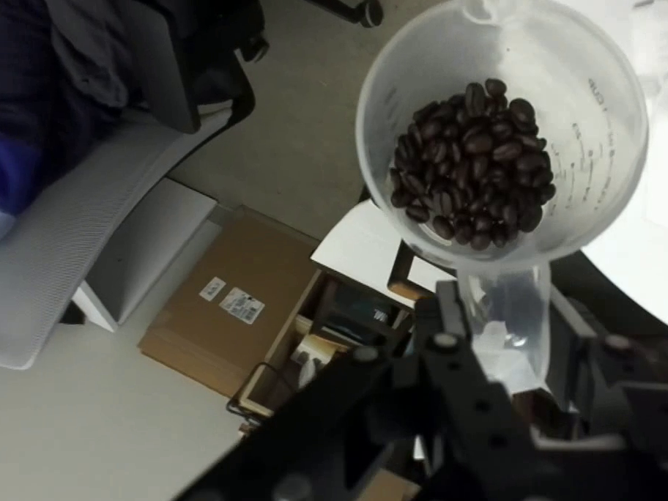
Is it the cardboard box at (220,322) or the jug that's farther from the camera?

The cardboard box

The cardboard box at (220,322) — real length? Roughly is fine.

84 centimetres

